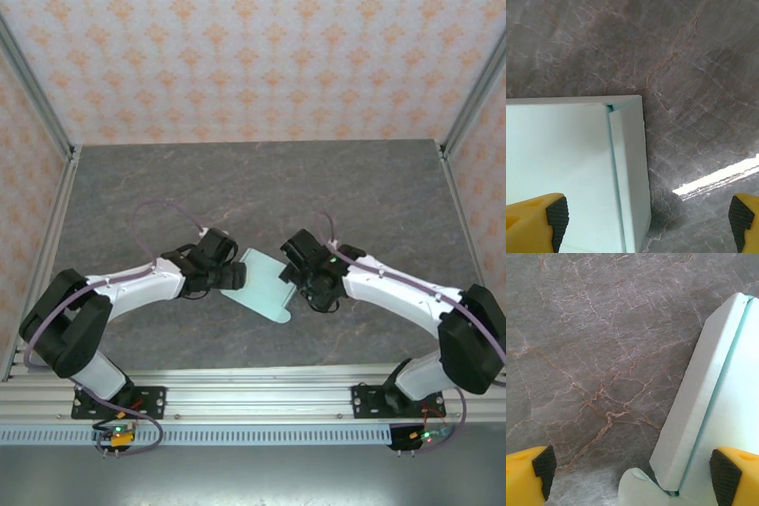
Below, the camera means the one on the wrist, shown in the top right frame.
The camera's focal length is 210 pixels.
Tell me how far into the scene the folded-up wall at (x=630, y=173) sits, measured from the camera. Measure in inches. 4.8 in
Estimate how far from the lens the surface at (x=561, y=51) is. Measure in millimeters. 160 mm
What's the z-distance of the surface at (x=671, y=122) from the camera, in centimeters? 14.3 cm
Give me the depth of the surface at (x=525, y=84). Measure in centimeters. 18.2 cm
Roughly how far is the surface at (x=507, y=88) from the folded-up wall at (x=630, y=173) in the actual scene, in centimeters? 14.5 cm
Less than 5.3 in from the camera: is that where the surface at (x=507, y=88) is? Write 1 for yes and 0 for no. 0
